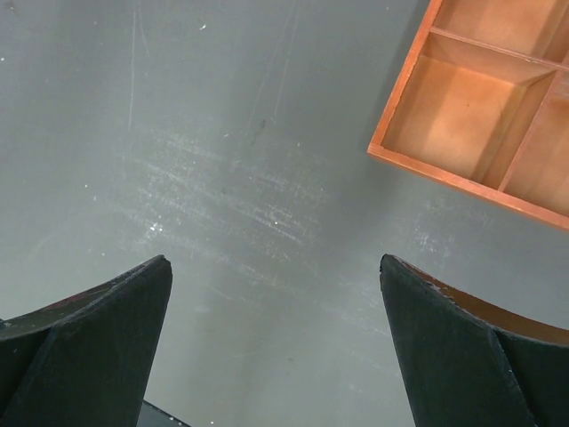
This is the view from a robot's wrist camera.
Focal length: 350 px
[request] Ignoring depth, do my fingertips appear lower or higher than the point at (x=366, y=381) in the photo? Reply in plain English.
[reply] In the photo, the fingertips appear higher than the point at (x=366, y=381).
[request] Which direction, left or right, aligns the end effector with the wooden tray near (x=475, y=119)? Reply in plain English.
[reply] Right, I think.
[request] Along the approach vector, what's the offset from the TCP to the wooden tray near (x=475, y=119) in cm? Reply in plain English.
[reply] Roughly 14.5 cm ahead of the tips.
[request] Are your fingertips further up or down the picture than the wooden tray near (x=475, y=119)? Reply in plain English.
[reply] In the picture, the fingertips appear further down.
